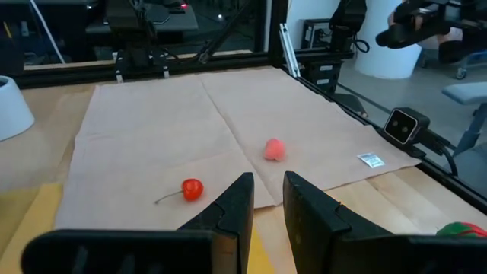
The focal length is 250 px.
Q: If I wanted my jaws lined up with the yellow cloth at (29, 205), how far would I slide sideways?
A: 9.8 in to the left.
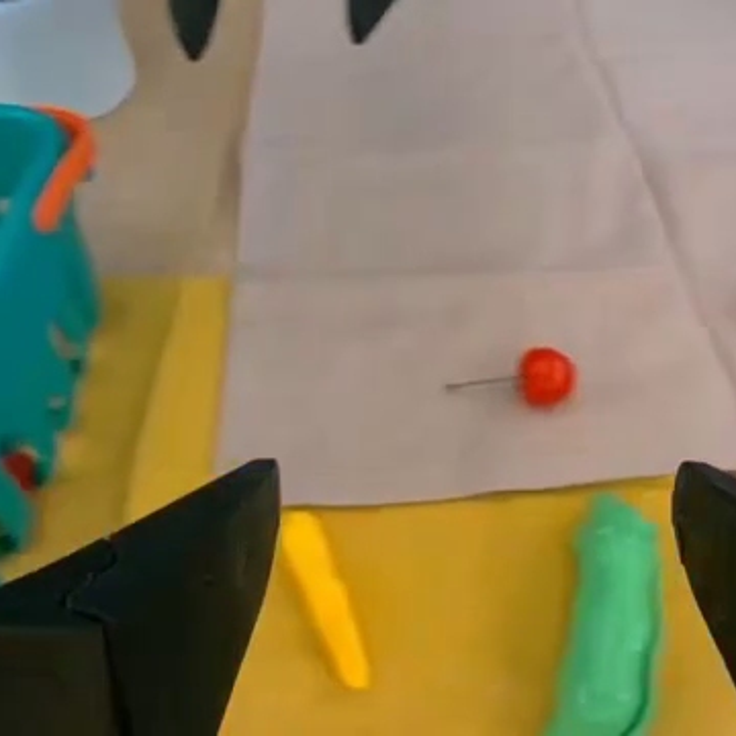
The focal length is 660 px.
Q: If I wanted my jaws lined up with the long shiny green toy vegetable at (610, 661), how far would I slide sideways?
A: 2.0 in to the right.
